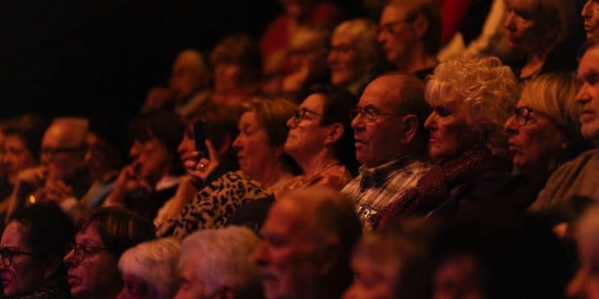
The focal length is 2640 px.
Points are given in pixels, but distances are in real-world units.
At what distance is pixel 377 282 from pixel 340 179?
3902 mm

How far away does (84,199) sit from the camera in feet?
46.7

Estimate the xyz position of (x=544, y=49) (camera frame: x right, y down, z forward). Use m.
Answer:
(1.03, -0.42, 11.08)

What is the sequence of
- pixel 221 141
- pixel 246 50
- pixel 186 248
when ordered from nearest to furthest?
pixel 186 248 < pixel 221 141 < pixel 246 50

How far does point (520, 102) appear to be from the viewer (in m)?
9.32

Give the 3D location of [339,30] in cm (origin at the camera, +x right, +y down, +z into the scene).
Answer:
(22, -64, 1428)

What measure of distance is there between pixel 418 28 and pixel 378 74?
749 mm

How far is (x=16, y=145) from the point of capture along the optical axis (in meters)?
15.6

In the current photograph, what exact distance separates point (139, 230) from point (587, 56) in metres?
2.09

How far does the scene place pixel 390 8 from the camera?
13357 mm

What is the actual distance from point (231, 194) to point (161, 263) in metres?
1.56

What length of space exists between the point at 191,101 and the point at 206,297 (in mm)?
8256

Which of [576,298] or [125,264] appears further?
[125,264]

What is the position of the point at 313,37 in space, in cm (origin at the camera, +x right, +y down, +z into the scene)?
(8, -65, 1540)

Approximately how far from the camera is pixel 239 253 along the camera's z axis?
839 centimetres

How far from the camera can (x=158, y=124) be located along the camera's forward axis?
13.4 m

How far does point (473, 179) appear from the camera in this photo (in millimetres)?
9045

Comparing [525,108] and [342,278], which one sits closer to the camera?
[342,278]

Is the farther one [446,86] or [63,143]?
[63,143]

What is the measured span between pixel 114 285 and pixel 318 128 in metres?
1.53

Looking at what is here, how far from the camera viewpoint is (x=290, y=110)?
39.3ft

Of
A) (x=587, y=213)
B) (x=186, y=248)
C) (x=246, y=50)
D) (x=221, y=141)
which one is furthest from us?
(x=246, y=50)

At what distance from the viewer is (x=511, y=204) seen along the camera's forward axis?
8.45m
